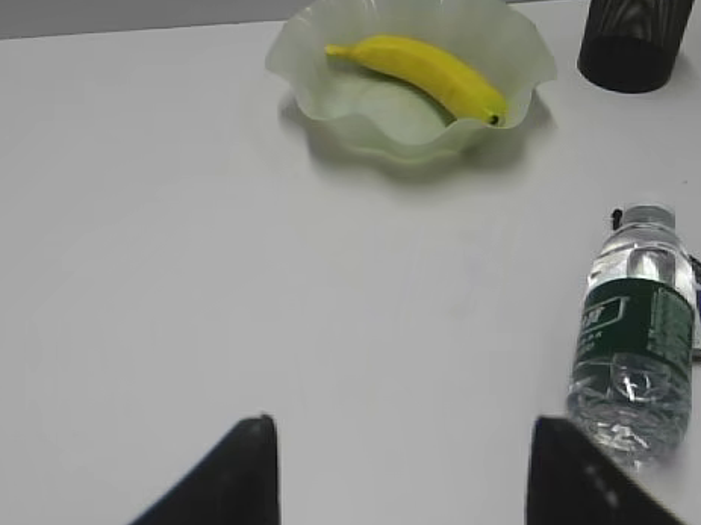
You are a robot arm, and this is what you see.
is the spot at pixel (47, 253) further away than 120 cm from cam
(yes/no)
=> No.
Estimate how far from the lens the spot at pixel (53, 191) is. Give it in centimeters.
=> Its depth is about 54.4 cm.
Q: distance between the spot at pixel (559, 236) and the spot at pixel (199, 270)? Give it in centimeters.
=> About 24.0 cm, straight-line.
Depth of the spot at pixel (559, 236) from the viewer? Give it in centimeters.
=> 49.8 cm or so.
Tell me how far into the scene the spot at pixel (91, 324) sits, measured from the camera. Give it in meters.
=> Roughly 0.458 m from the viewpoint.
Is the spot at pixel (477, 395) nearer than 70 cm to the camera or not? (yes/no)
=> Yes.
